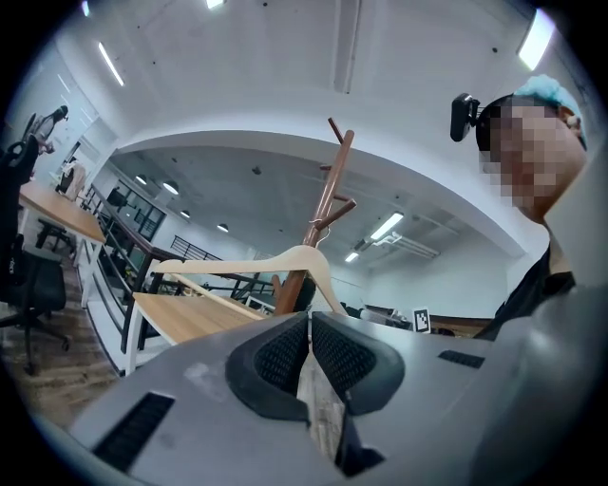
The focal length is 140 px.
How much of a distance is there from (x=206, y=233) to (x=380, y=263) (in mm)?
7707

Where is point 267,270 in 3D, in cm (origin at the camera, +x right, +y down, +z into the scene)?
(-6.6, 4.8, 23.5)

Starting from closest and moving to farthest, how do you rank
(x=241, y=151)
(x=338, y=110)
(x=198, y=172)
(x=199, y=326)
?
(x=199, y=326) → (x=338, y=110) → (x=241, y=151) → (x=198, y=172)

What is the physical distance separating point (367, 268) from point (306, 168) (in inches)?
174.50

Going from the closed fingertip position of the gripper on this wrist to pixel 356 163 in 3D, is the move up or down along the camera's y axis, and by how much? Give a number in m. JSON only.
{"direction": "up", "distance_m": 0.643}

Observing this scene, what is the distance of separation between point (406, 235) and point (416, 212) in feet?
2.726

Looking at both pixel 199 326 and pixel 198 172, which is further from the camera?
pixel 198 172

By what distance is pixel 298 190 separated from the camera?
3.402 meters

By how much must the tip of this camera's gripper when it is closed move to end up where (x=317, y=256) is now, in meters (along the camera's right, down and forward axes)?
(0.014, -0.025, 0.162)

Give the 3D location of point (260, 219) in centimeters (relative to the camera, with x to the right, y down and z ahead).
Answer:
(-186.1, -91.5, 567.8)

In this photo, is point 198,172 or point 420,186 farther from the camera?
point 198,172

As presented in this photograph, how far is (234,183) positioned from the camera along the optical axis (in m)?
3.894

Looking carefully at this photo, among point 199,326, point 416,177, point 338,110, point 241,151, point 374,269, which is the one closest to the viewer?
point 199,326

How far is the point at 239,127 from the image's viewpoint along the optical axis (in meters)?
1.005

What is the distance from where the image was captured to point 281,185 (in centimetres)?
342.8

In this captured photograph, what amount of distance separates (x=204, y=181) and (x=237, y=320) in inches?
200.53

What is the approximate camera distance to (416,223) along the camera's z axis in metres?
2.699

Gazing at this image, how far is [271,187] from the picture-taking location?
362.8cm

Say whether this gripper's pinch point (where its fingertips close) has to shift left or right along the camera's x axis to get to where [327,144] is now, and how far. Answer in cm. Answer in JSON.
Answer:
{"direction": "right", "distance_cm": 14.3}

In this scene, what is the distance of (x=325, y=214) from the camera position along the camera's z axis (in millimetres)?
310

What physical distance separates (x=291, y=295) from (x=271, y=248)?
5682mm

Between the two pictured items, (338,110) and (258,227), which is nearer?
(338,110)

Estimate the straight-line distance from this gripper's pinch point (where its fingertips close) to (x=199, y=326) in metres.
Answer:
0.939

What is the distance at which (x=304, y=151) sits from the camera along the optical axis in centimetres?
103.4

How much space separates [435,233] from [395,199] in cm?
129.5

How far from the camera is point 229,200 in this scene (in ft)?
16.058

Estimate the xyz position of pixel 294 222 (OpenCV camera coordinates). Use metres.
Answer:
(-0.437, -0.695, 5.058)
